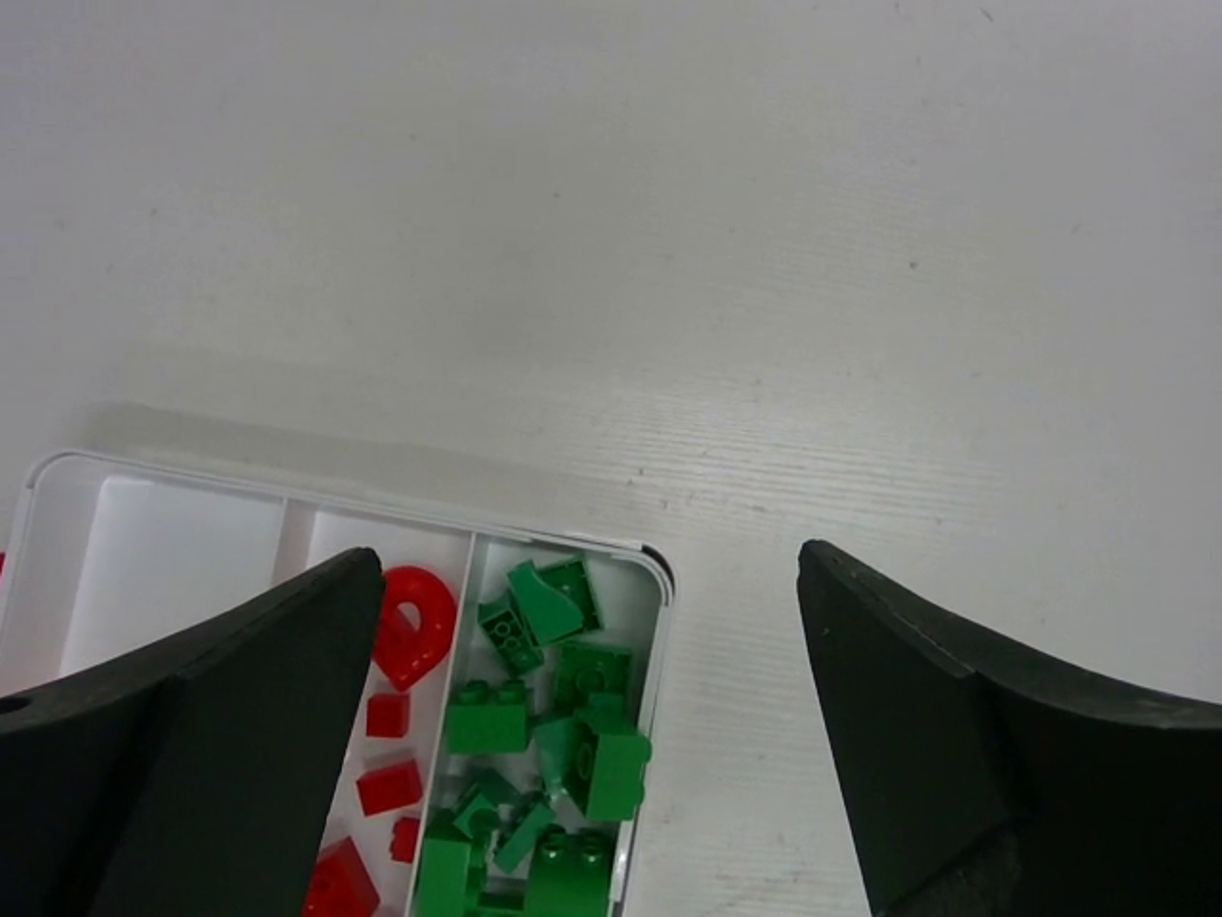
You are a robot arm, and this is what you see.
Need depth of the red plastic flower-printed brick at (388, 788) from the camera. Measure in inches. About 12.6 in.
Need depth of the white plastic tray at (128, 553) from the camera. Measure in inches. About 13.3 in.
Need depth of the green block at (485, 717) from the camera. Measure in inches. About 11.8 in.
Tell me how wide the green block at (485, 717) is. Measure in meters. 0.032 m or so.
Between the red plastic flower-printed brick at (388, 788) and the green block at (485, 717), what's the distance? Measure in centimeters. Straight line: 6.2 cm.
